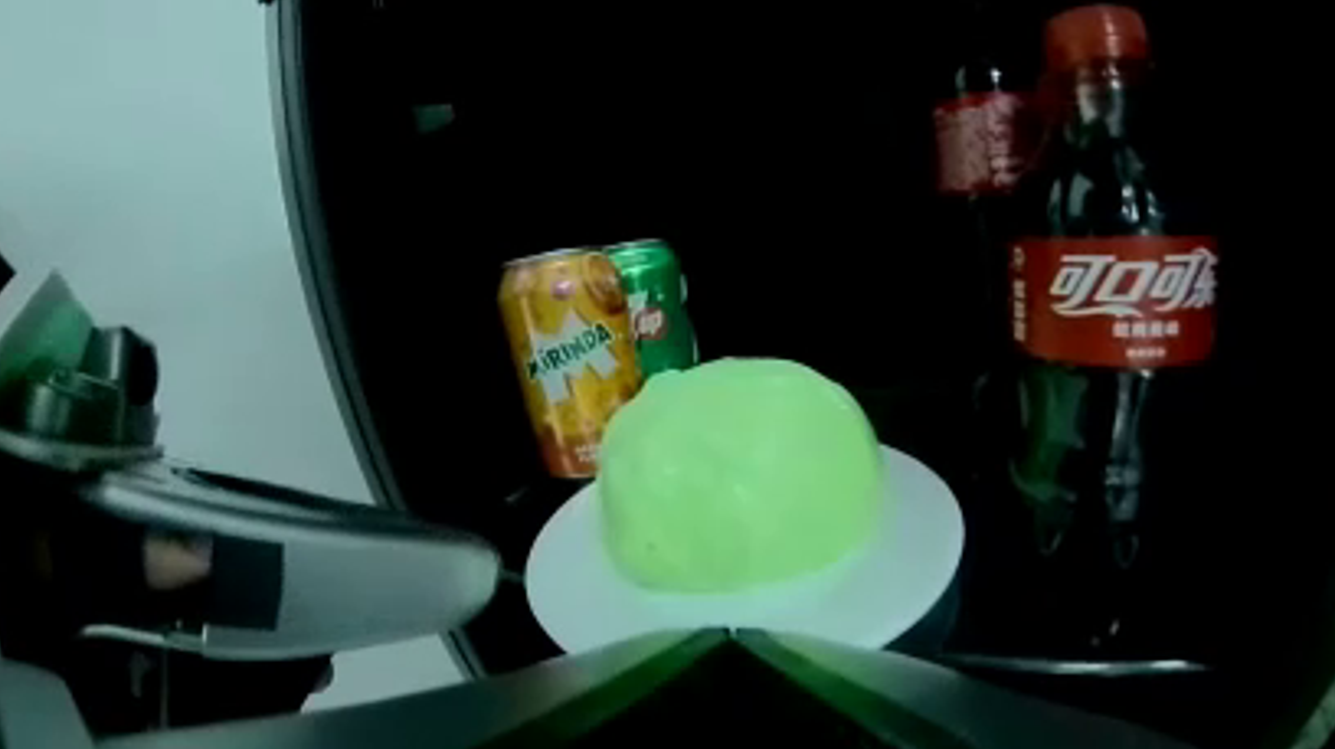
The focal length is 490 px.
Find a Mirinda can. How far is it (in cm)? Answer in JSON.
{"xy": [561, 302], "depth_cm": 22.3}
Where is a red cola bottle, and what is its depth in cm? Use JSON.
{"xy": [1107, 292], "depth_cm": 10.5}
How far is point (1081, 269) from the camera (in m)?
0.108
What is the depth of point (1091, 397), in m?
0.117
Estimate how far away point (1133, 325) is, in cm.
10.3
